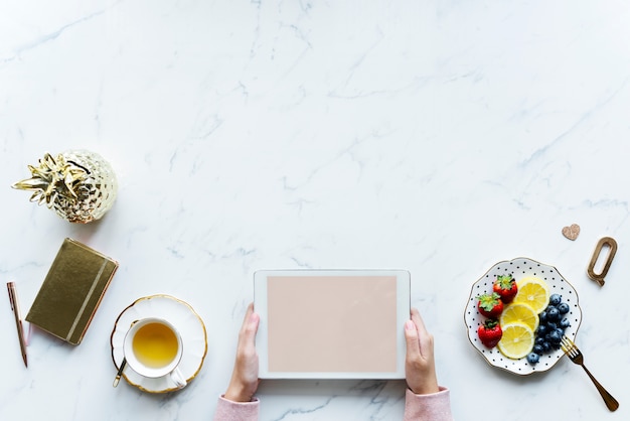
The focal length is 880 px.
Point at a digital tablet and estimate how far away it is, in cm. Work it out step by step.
Position in the image: (332, 322)
Endpoints: (260, 322), (409, 316)
Size in the image = sqrt((409 - 260)**2 + (322 - 316)**2) = 149 px
Real size ~ 22.9 cm
Depth = focal length * real size / size in the image = 880 * 22.9 / 149 = 135.2 cm
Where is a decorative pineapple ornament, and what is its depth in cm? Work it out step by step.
Position in the image: (72, 185)
Endpoints: (13, 184), (116, 191)
Size in the image = sqrt((116 - 13)**2 + (191 - 184)**2) = 103 px
Real size ~ 15.4 cm
Depth = focal length * real size / size in the image = 880 * 15.4 / 103 = 131.6 cm
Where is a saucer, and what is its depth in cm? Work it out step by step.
Position in the image: (179, 321)
Endpoints: (148, 296), (177, 389)
Size in the image = sqrt((177 - 148)**2 + (389 - 296)**2) = 97 px
Real size ~ 15.2 cm
Depth = focal length * real size / size in the image = 880 * 15.2 / 97 = 137.9 cm
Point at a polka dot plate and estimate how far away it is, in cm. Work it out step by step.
Position in the image: (517, 274)
Endpoints: (493, 366), (545, 265)
Size in the image = sqrt((545 - 493)**2 + (366 - 265)**2) = 114 px
Real size ~ 17.5 cm
Depth = focal length * real size / size in the image = 880 * 17.5 / 114 = 135.1 cm
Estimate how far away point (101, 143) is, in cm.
140.2
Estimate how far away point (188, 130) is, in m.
1.396
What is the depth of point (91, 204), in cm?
133.2
